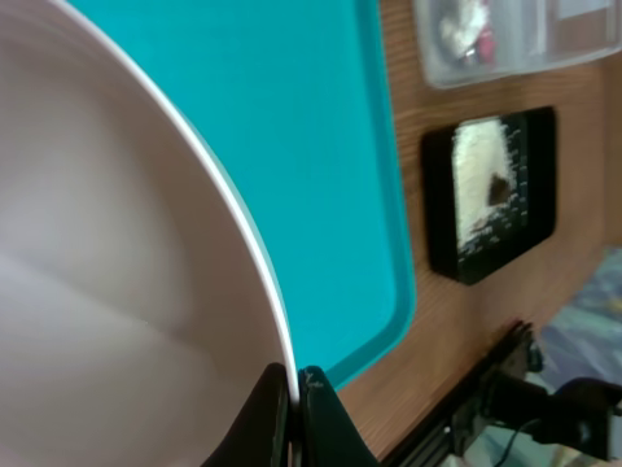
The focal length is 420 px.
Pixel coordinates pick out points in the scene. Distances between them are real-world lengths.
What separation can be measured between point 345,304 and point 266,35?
249 millimetres

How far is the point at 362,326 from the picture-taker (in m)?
0.43

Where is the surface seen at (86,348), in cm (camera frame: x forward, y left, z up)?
(10.3, 5.7, -2.9)

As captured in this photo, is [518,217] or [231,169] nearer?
[231,169]

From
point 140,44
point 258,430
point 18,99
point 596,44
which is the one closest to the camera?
point 258,430

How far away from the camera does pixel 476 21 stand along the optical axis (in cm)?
44.8

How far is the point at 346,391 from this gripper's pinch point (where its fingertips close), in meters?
0.36

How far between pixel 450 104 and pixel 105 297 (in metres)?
0.48

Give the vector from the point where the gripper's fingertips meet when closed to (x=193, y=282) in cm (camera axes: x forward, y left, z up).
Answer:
(0.4, 2.3, 2.2)

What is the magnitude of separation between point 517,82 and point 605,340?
0.75 meters

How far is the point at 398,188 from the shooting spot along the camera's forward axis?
0.43 m

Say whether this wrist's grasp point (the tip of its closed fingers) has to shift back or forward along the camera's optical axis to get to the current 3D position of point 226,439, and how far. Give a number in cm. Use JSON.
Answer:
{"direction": "back", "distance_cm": 3.4}

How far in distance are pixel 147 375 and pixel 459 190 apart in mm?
481

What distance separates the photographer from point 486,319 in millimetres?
607

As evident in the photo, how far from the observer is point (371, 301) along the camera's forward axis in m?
0.44

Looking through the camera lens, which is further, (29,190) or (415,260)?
(415,260)

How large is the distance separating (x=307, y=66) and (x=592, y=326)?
3.367 ft

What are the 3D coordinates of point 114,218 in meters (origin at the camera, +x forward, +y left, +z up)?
(0.095, 0.045, 0.003)

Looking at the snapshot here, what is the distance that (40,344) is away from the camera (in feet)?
0.34

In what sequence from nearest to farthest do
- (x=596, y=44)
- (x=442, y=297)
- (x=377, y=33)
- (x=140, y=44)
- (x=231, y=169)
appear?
(x=140, y=44) → (x=231, y=169) → (x=377, y=33) → (x=442, y=297) → (x=596, y=44)

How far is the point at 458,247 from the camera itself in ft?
1.54

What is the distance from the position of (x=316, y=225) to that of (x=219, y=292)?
0.929ft

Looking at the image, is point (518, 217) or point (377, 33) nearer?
point (377, 33)

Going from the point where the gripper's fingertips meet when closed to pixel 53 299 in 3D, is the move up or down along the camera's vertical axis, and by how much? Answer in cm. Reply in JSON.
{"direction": "up", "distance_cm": 1.8}

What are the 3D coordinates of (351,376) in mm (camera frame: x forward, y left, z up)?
(413, -39, -140)

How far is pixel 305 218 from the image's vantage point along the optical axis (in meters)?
0.37

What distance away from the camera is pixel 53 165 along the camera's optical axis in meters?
0.09
